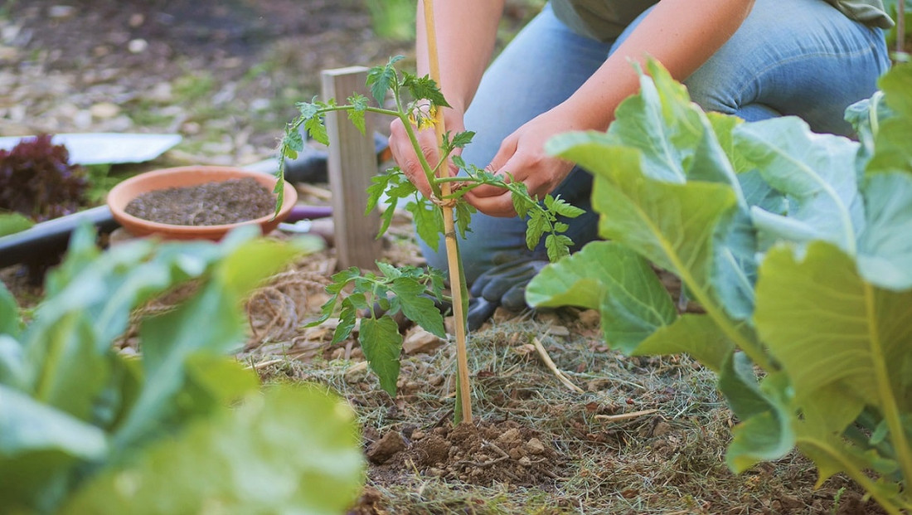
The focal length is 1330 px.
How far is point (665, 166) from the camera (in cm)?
93.9
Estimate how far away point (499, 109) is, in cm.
162.1
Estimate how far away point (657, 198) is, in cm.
89.0
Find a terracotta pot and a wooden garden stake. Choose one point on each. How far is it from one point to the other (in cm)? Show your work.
Terracotta pot: at (188, 181), depth ≈ 173.1 cm
Wooden garden stake: at (350, 174), depth ≈ 161.7 cm
Difference in the image plane ≈ 22.0 cm
Depth difference = 173.1 - 161.7 = 11.4 cm
Distance = √(difference in the image plane² + depth difference²) = √(22.0² + 11.4²) = 24.8 cm
